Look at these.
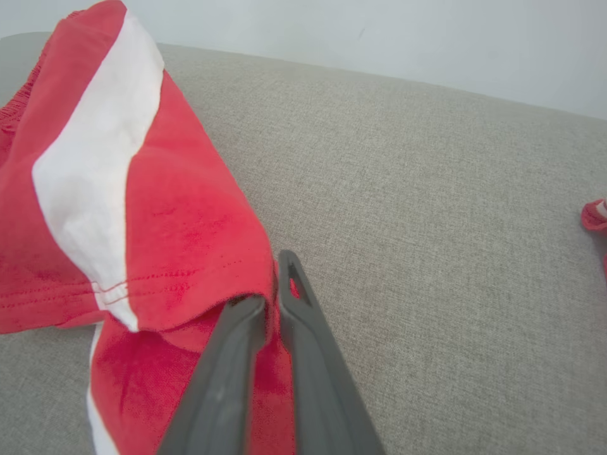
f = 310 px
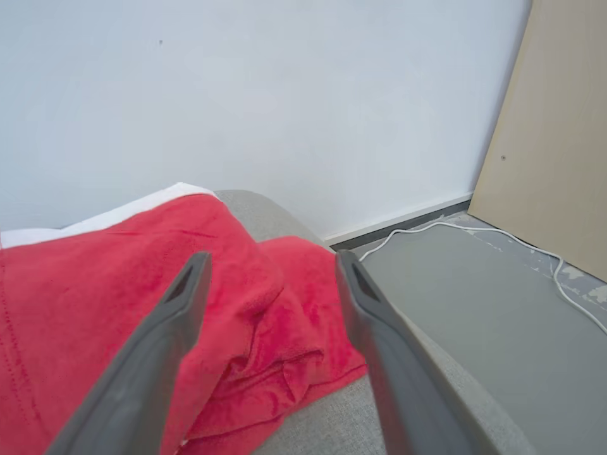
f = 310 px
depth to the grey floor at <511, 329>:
0.601 m
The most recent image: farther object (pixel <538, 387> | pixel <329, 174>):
pixel <329, 174>
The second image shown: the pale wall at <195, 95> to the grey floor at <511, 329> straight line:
0.708 m
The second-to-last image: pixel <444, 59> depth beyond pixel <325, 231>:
0.248 m
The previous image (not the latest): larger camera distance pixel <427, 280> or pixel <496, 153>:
pixel <496, 153>
